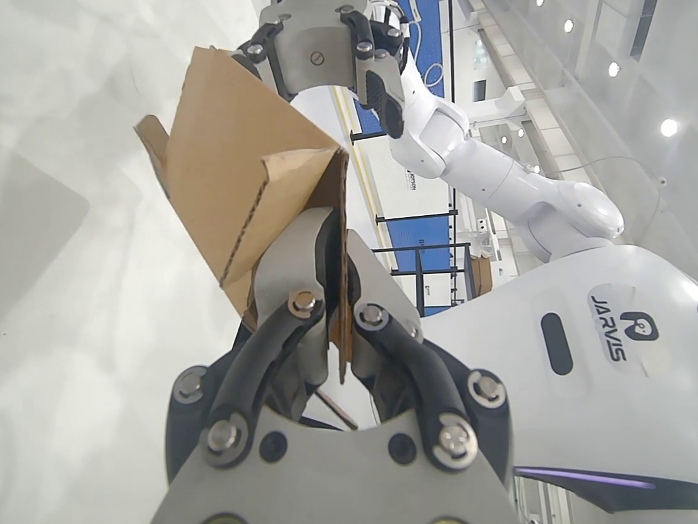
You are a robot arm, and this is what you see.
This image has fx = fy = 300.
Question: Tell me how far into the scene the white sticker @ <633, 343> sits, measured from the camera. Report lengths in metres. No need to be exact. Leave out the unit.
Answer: 0.28

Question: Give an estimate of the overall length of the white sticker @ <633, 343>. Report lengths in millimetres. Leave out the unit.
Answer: 98

